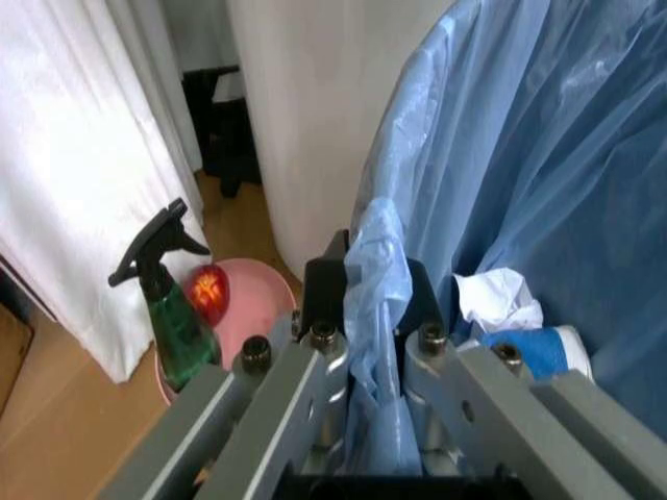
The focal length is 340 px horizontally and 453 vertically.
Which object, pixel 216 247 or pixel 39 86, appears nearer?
pixel 39 86

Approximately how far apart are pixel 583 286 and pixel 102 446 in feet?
1.823

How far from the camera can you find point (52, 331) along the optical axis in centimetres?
53.1

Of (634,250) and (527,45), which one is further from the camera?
(634,250)

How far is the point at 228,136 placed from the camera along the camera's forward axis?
0.683 metres

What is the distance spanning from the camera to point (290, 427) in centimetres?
7.0

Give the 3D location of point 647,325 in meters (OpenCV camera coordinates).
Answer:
(0.185, 0.032, 0.196)

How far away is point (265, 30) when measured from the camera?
33.1 centimetres

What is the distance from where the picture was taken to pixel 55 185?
1.140ft

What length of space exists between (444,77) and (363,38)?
0.179 metres

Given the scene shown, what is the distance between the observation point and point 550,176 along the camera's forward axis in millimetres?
197

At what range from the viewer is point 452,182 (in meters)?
0.185

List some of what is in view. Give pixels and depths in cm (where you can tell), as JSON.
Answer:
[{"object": "green spray bottle", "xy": [171, 302], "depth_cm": 38.6}, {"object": "pink bowl", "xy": [245, 306], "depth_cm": 53.7}, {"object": "blue bag", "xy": [376, 314]}]

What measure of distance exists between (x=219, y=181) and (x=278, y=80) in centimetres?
37.3

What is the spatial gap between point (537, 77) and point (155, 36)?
21.49 inches

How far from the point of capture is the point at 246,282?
550 millimetres

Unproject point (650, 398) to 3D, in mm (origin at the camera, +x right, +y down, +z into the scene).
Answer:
(189, 65, 200)

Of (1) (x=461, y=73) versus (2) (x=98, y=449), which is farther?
(2) (x=98, y=449)
